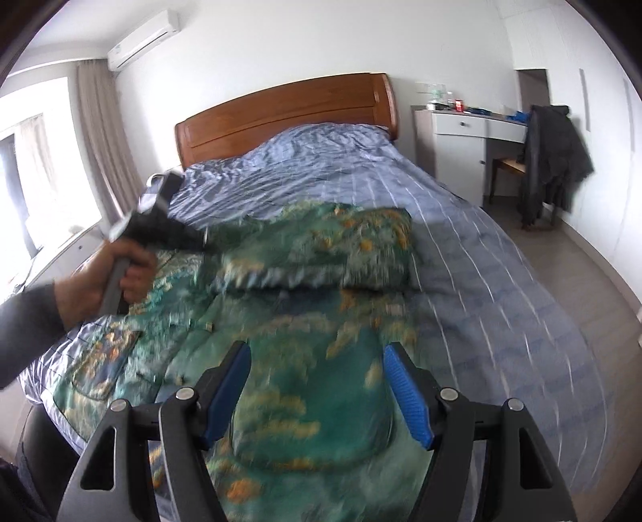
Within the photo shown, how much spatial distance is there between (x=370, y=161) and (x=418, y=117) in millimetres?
976

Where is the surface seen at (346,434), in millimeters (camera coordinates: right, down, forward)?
(23, 120, 159)

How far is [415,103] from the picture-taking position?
1.52 metres

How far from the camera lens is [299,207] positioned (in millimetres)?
538

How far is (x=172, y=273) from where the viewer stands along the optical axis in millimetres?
450

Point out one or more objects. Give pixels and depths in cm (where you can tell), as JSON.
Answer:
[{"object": "wooden headboard", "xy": [289, 117], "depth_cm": 157.7}, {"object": "blue checked cover", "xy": [461, 224], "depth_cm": 41.1}, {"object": "large green jacket", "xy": [304, 385], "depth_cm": 20.1}, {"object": "white dresser", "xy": [453, 148], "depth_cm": 131.8}, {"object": "dark coat", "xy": [553, 160]}]

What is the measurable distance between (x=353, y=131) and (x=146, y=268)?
4.832ft

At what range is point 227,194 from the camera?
1.04 m

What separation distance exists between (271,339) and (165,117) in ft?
8.41

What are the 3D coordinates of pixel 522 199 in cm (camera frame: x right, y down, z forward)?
(142.0, -53.2, 119.4)

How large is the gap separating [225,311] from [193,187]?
56.49 inches

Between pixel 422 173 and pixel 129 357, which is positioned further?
pixel 422 173

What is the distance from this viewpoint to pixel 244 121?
5.284 feet

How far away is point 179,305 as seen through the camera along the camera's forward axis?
1.143 feet

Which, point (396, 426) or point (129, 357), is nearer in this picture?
point (396, 426)

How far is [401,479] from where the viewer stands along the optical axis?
0.12 meters

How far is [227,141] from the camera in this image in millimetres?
1685

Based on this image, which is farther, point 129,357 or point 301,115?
point 301,115
